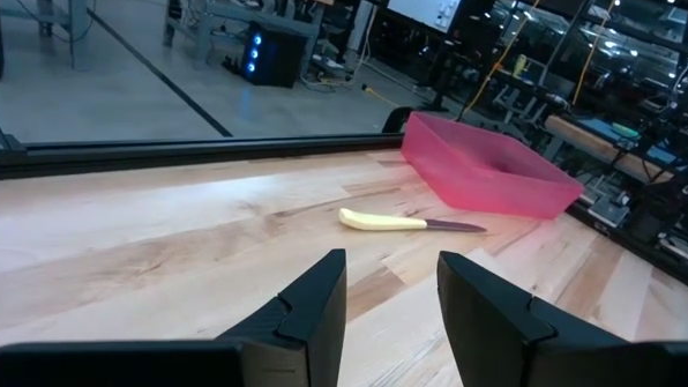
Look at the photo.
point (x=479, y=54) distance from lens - 3604 mm.
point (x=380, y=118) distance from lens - 3617 mm.
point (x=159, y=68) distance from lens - 2836 mm.
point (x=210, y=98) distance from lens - 2668 mm.
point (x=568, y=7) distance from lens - 3829 mm.
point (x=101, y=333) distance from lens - 207 mm.
